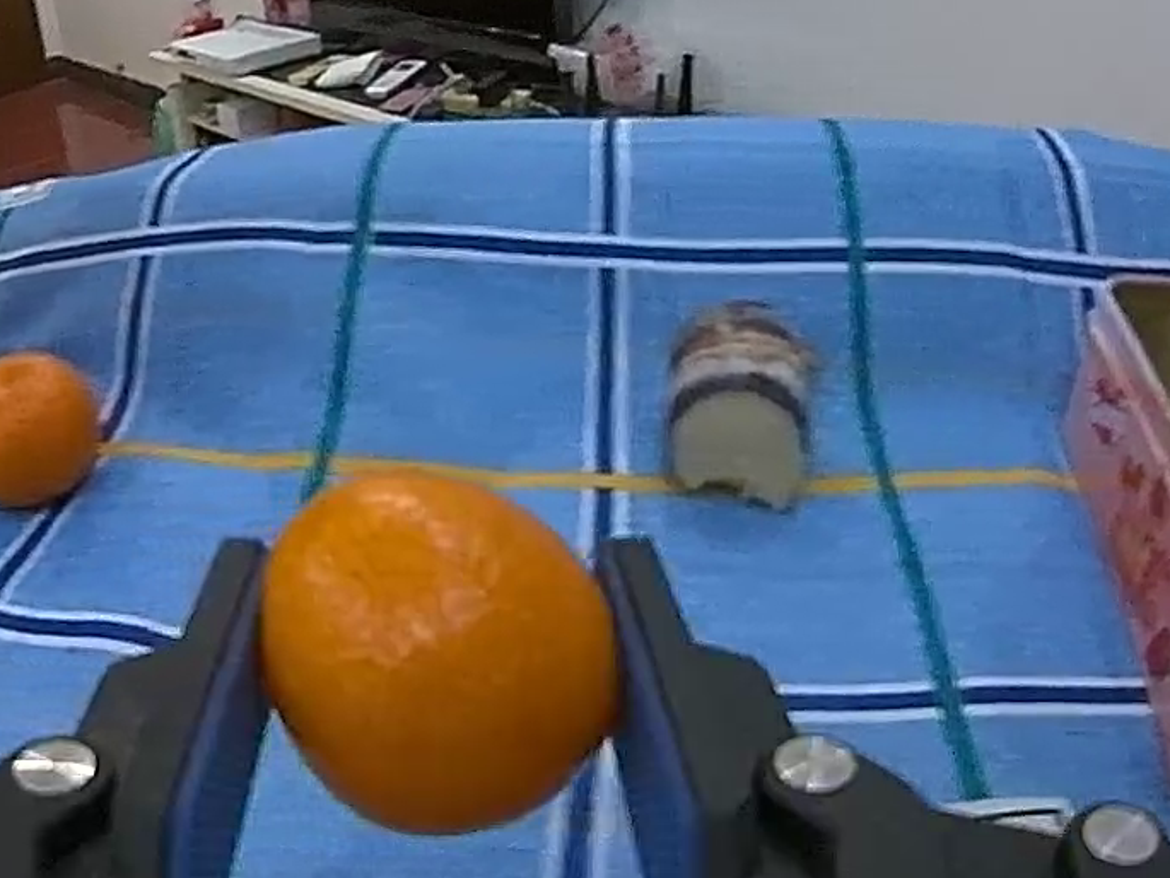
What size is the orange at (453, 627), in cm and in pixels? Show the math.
True size ~ 3.4 cm
Opposite edges: (310, 771), (551, 530)
Size in the image = sqrt((551 - 310)**2 + (771 - 530)**2) = 341 px
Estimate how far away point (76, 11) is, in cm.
393.5
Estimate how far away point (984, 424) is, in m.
0.27
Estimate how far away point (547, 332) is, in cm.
31.1
